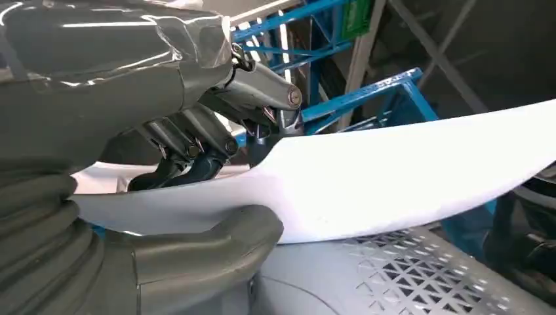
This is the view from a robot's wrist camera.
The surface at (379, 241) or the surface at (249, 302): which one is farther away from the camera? The surface at (379, 241)
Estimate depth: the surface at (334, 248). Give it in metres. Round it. Approximately 0.14 m
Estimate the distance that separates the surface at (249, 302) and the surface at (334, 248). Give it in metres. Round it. Approximately 0.05 m
